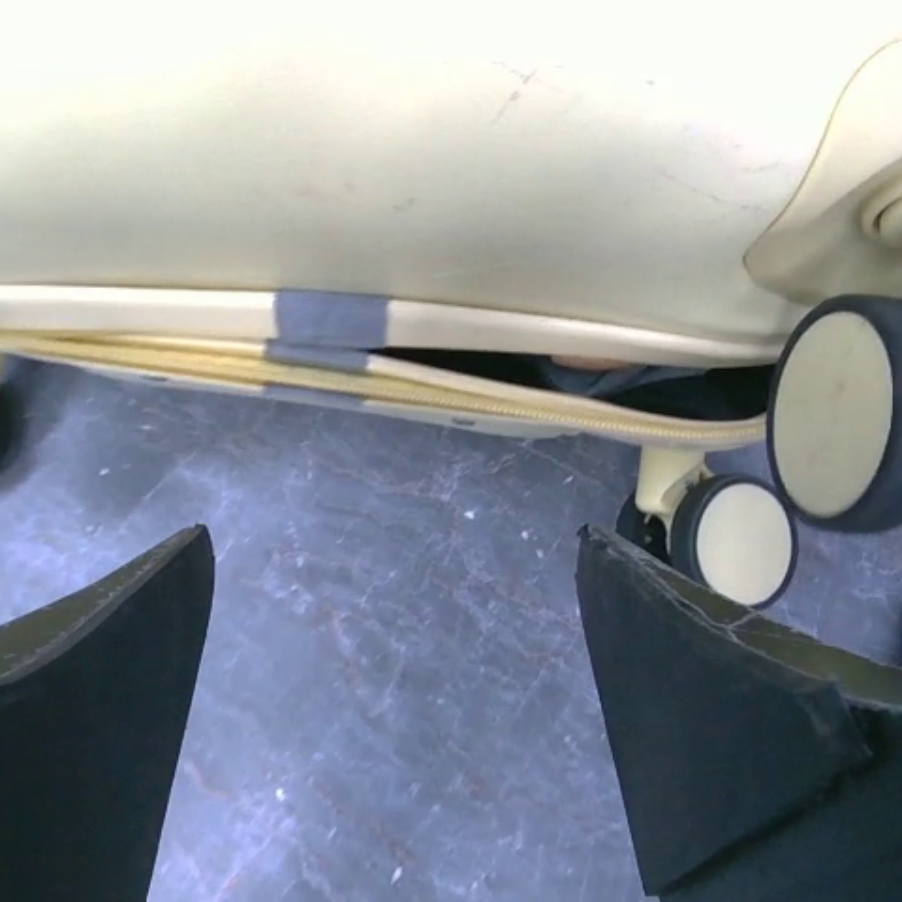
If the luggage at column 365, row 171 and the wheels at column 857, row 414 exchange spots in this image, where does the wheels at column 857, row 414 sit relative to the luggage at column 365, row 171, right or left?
left
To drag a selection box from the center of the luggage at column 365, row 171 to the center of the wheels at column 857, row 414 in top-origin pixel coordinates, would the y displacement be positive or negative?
positive
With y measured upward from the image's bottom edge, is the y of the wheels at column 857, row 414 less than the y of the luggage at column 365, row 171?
yes
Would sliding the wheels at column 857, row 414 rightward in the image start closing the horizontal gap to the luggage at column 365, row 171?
no
